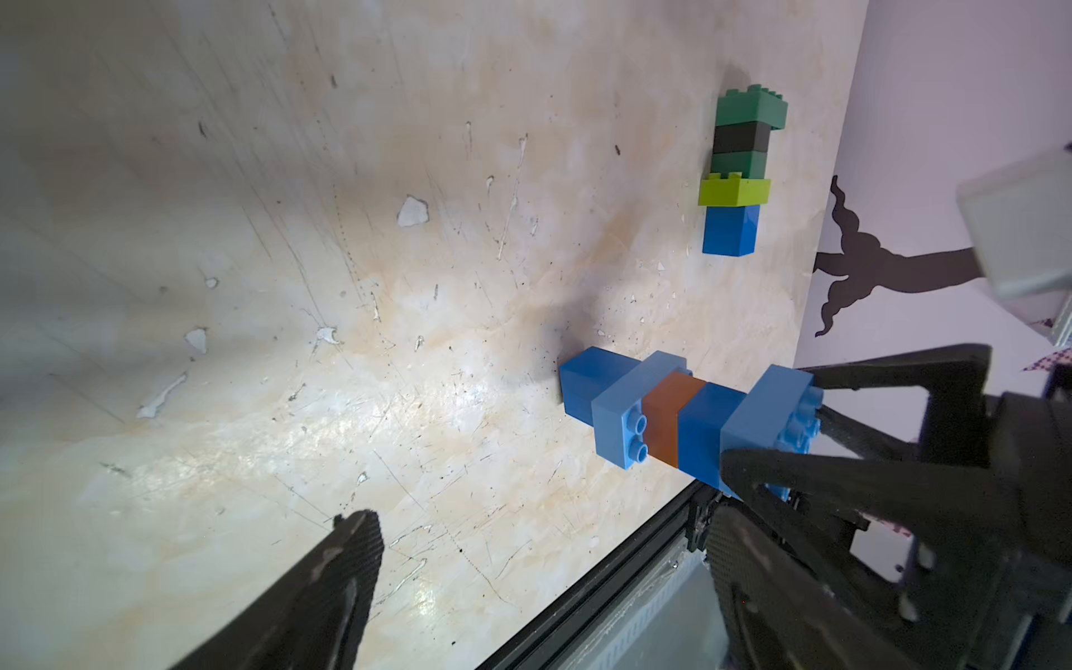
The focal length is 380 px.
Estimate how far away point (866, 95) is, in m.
0.567
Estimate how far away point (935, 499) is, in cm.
10.2
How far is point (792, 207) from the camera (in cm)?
47.6
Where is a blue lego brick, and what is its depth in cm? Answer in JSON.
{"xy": [620, 422], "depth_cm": 17.9}
